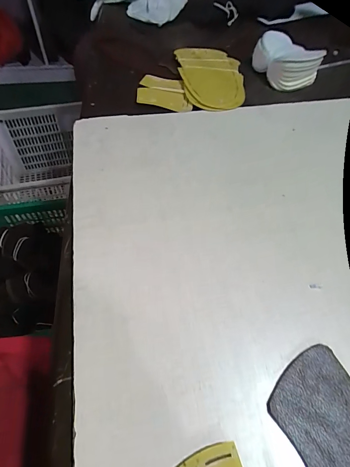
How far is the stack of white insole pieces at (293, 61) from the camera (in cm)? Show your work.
Edges: (253, 50), (316, 76)
True size ≈ 11.4 cm
Apparent size = √((316 - 253)² + (76 - 50)²) = 68 px
Focal length ≈ 300 px
Depth = focal length · true size / apparent size = 300 · 11.4 / 68 = 50.3 cm
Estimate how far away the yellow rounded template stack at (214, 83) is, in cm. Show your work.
Edges: (180, 78), (243, 78)
True size ≈ 10.0 cm
Apparent size = 243 - 180 = 63 px
Depth = focal length · true size / apparent size = 300 · 10.0 / 63 = 47.6 cm
